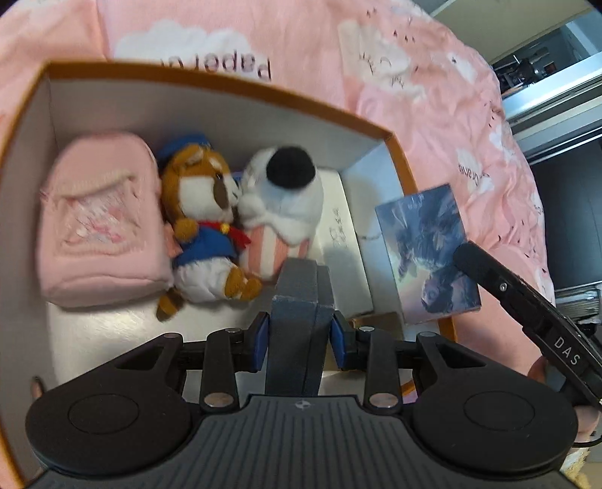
Question: Depth of the spot at <449, 295> from the viewer, in cm? Answer in JSON.
Answer: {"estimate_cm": 16.5}

Question: What's the camera depth reading for the spot at <155, 312>, in cm? Answer in JSON.
Answer: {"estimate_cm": 18.6}

Question: Which is farther away in this picture, the spot at <503, 79> or the spot at <294, 193>? Answer in JSON.
Answer: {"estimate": "spot at <503, 79>"}

